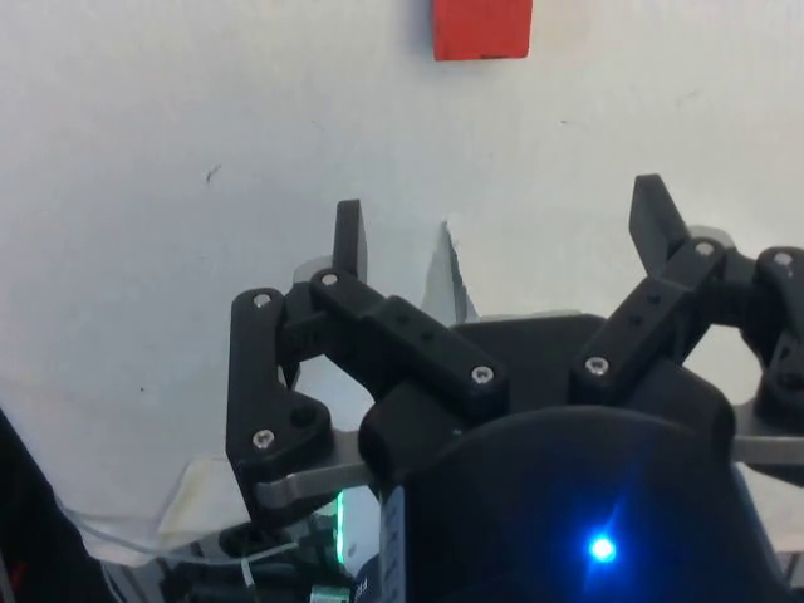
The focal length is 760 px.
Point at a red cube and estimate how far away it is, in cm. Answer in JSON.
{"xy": [481, 29], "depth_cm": 38.9}
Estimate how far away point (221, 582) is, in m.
0.759
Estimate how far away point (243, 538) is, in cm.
73.6
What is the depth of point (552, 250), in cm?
53.4
